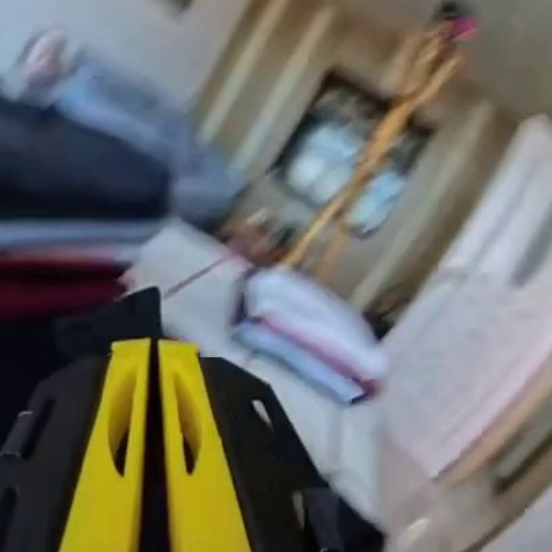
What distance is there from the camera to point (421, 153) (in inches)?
148.78

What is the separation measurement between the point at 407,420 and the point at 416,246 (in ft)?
6.323

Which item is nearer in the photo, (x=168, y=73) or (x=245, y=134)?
(x=168, y=73)

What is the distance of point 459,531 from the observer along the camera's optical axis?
2.049 metres

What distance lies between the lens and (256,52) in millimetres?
3781

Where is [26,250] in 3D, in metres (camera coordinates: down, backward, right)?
(-0.032, -0.307, -0.231)

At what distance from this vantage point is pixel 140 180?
38.1 centimetres

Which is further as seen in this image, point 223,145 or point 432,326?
point 223,145

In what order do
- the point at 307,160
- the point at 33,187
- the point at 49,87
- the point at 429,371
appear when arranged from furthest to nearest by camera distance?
the point at 307,160 → the point at 429,371 → the point at 49,87 → the point at 33,187

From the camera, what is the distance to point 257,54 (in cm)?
378.5

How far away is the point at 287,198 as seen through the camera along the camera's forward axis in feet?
13.131

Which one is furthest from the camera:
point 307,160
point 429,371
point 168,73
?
point 307,160

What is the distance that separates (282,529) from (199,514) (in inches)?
0.66

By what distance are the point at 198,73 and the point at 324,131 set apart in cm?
136.6

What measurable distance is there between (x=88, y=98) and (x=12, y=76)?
0.494m

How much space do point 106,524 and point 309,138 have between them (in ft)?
13.582

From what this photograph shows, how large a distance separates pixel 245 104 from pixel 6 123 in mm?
4002

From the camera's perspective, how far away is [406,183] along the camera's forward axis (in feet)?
12.573

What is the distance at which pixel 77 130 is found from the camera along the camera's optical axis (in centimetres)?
38.4

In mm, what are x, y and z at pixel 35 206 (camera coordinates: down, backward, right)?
(-66, -271, -192)

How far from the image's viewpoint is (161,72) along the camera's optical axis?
3.058 m

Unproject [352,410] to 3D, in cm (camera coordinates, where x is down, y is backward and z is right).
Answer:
(26.7, -76.9, 16.9)

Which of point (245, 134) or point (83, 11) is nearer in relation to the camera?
point (83, 11)
